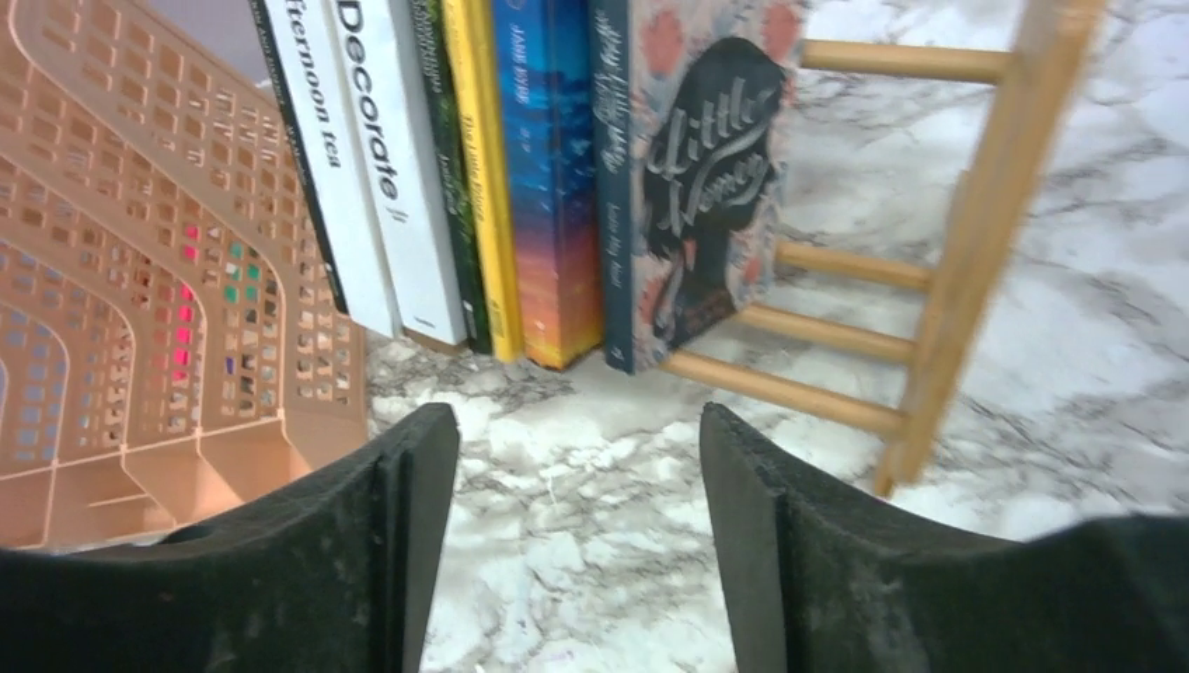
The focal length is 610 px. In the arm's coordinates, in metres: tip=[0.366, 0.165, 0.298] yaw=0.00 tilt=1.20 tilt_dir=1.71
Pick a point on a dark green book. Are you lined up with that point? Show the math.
Dark green book: at (456, 192)
Where the gripper would land if it went straight down: (735, 489)
Error right in the picture ≈ -0.094 m
Error up in the picture ≈ 0.128 m
Picture right, in the arm's axes = (cos(yaw), sin(yaw)) = (cos(0.00), sin(0.00)) = (1.000, 0.000)
Picture up, in the arm's axes = (-sin(yaw), cos(yaw)) = (0.000, 1.000)
Move = error right · picture right + error up · picture up = -0.094 · (1.000, 0.000) + 0.128 · (0.000, 1.000) = (-0.094, 0.128) m
New position = tip + move = (0.366, 0.165) + (-0.094, 0.128) = (0.272, 0.293) m
Distance to move = √((-0.094)² + 0.128²) = 0.159 m
Lined up (within 0.02 m)? 0.159 ≥ 0.02, so no
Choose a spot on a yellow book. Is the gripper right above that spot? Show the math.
Yellow book: at (469, 76)
Where the gripper would land if it went straight down: (735, 489)
Error right in the picture ≈ -0.066 m
Error up in the picture ≈ 0.155 m
Picture right, in the arm's axes = (cos(yaw), sin(yaw)) = (cos(0.00), sin(0.00)) = (1.000, 0.000)
Picture up, in the arm's axes = (-sin(yaw), cos(yaw)) = (0.000, 1.000)
Move = error right · picture right + error up · picture up = -0.066 · (1.000, 0.000) + 0.155 · (0.000, 1.000) = (-0.066, 0.155) m
New position = tip + move = (0.366, 0.165) + (-0.066, 0.155) = (0.300, 0.320) m
Distance to move = √((-0.066)² + 0.155²) = 0.168 m
Lined up (within 0.02 m)? 0.168 ≥ 0.02, so no
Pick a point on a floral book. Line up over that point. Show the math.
Floral book: at (696, 59)
Where the gripper would land if it went straight down: (735, 489)
Error right in the picture ≈ 0.022 m (measured parallel to the ground, though from here the point appears left of the landing spot)
Error up in the picture ≈ 0.173 m
Picture right, in the arm's axes = (cos(yaw), sin(yaw)) = (cos(0.00), sin(0.00)) = (1.000, 0.000)
Picture up, in the arm's axes = (-sin(yaw), cos(yaw)) = (0.000, 1.000)
Move = error right · picture right + error up · picture up = 0.022 · (1.000, 0.000) + 0.173 · (0.000, 1.000) = (0.022, 0.173) m
New position = tip + move = (0.366, 0.165) + (0.022, 0.173) = (0.388, 0.338) m
Distance to move = √(0.022² + 0.173²) = 0.174 m
Lined up before moving (within 0.02 m)? 0.174 ≥ 0.02, so no
